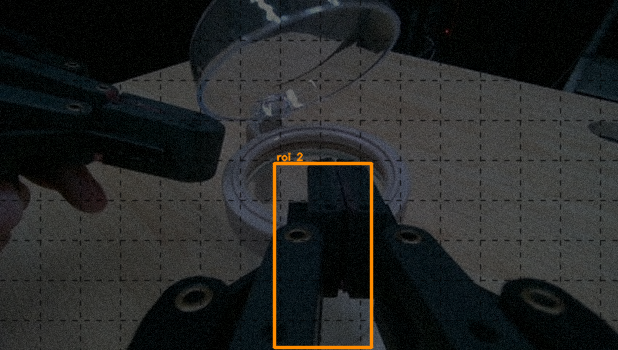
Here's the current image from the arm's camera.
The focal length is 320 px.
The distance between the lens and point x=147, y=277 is 20.0 centimeters.
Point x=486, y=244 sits 21.6 centimeters from the camera.
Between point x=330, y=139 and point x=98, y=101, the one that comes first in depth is point x=98, y=101.
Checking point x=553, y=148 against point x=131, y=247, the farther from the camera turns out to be point x=553, y=148.
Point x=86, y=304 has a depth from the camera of 18.7 centimeters.
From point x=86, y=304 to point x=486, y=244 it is 25.7 centimeters.
